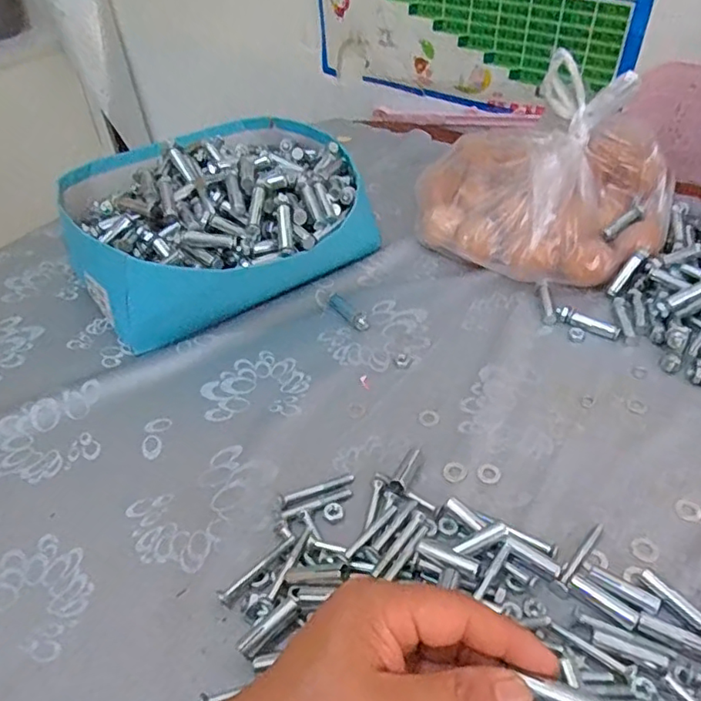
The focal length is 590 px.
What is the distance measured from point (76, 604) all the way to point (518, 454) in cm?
30.8

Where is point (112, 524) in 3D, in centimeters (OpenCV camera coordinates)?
(-16.1, 11.8, 39.8)

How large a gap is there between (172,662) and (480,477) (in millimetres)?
226

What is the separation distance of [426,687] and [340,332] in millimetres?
340

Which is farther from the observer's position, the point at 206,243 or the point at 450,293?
the point at 450,293

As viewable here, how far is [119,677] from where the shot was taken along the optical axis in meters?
0.33

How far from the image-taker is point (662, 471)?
410 millimetres

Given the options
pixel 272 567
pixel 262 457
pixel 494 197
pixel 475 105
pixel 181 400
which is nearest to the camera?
pixel 272 567

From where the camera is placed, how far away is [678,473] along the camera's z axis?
0.41 m

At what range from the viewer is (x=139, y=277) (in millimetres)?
478

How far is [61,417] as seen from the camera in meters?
0.47

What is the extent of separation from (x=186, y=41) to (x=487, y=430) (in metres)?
1.02

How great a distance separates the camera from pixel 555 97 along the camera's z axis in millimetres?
521

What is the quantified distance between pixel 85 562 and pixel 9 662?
6.4 centimetres

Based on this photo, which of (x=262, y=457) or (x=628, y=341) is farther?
(x=628, y=341)

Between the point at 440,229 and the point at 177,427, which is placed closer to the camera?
the point at 177,427

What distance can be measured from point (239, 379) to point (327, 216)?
0.523ft

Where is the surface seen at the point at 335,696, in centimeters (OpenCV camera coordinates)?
(-0.6, 13.1, 22.2)

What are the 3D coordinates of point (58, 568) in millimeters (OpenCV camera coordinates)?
(-187, 140, 377)

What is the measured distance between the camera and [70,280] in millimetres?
610

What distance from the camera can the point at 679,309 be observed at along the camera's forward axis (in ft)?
1.69

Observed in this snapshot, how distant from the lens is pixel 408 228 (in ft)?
2.15

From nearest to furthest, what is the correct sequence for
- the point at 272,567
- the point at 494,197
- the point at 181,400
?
the point at 272,567 → the point at 181,400 → the point at 494,197
